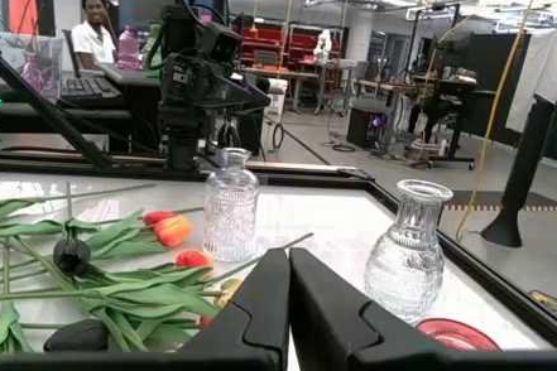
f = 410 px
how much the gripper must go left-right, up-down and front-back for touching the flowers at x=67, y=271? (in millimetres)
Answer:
left: 188 mm; down: 151 mm; forward: 250 mm
